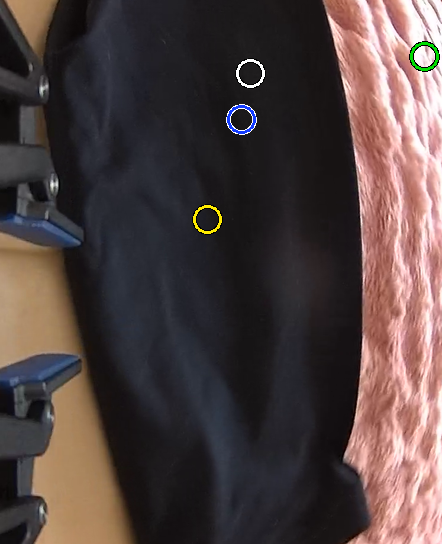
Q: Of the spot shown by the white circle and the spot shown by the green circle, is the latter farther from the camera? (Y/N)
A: Y
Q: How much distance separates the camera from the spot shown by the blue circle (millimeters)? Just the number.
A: 281
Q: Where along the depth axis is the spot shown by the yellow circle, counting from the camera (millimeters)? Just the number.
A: 268
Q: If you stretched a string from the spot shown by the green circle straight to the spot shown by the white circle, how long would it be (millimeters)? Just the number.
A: 413
